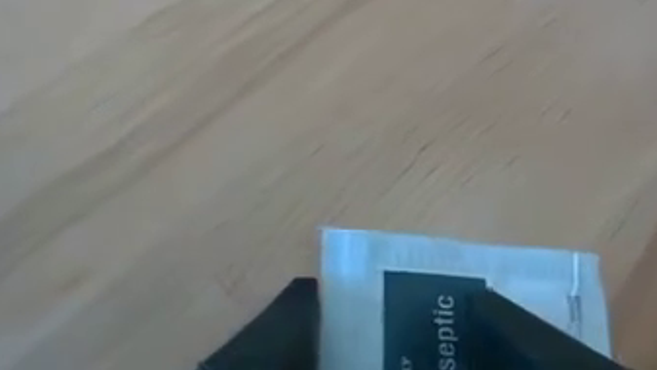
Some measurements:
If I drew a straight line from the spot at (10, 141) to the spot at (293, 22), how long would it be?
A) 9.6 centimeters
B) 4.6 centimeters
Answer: B
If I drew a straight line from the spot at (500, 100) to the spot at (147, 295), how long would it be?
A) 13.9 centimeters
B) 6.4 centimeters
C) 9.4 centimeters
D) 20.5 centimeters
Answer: B
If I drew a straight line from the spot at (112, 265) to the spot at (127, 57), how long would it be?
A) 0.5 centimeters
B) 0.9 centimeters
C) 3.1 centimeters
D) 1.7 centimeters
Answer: C
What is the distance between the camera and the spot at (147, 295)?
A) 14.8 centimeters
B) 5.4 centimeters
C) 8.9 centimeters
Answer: C
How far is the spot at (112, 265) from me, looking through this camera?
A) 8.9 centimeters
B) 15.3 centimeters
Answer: A
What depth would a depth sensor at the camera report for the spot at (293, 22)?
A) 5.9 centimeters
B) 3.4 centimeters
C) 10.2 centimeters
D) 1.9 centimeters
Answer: C
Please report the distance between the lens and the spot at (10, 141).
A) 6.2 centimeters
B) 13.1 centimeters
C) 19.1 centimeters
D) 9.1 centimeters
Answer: D
